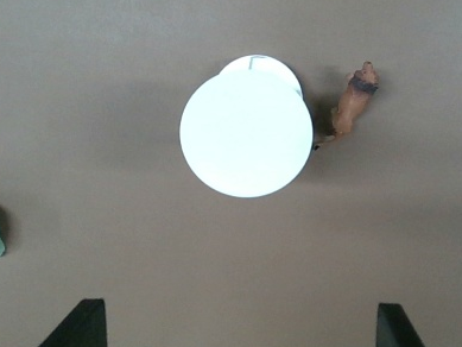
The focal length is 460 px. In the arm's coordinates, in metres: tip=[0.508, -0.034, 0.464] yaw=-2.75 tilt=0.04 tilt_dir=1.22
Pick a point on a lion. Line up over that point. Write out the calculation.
Lion: at (352, 107)
Where the gripper would land: (267, 195)
Gap right in the picture ≈ 0.098 m
Gap up in the picture ≈ 0.071 m
Picture right, in the arm's axes = (cos(yaw), sin(yaw)) = (cos(-2.75), sin(-2.75)) = (-0.924, -0.382)
Picture up, in the arm's axes = (-sin(yaw), cos(yaw)) = (0.382, -0.924)
Move = gap right * picture right + gap up * picture up = 0.098 * (-0.924, -0.382) + 0.071 * (0.382, -0.924) = (-0.063, -0.103) m
Target = tip + move = (0.508, -0.034) + (-0.063, -0.103) = (0.445, -0.137) m
Distance to move = sqrt((-0.063)^2 + (-0.103)^2) = 0.121 m
Already lined up (within 0.02 m)? 0.121 >= 0.02, so no
